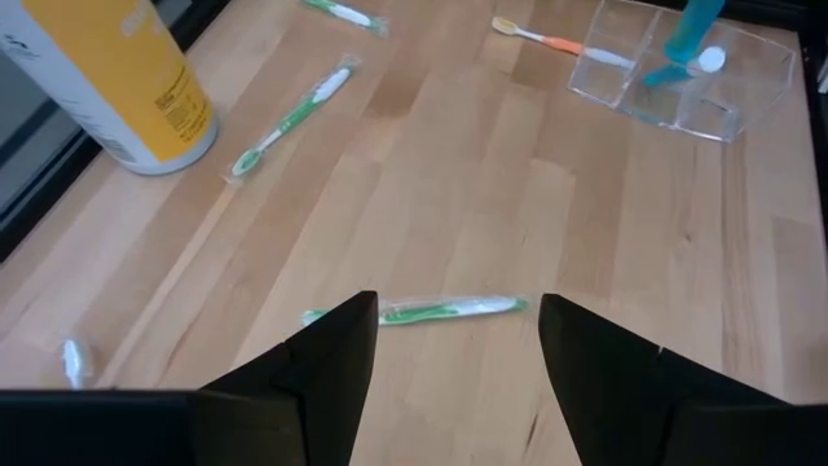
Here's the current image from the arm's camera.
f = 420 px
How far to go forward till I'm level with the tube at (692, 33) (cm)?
31.5 cm.
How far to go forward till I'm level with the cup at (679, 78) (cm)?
34.5 cm.
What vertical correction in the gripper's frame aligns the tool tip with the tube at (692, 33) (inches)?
Up: 4.0 in.
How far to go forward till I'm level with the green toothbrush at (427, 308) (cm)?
21.3 cm.
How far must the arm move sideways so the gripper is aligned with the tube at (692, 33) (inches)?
Right: 9.2 in.
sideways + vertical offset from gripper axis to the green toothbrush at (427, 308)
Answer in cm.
Left: 0.3 cm, down: 12.1 cm.
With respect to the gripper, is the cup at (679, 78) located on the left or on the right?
Right.
